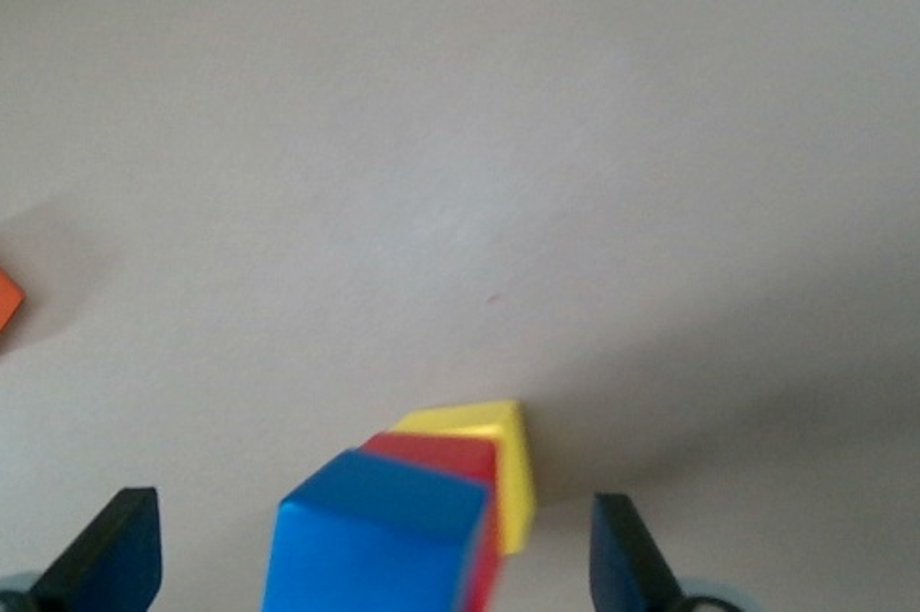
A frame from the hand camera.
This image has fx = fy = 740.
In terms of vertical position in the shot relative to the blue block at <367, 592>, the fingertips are further up.
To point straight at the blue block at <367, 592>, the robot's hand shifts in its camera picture down.
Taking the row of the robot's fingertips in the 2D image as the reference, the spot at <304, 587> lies below it.
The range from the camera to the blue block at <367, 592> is 0.16 metres.
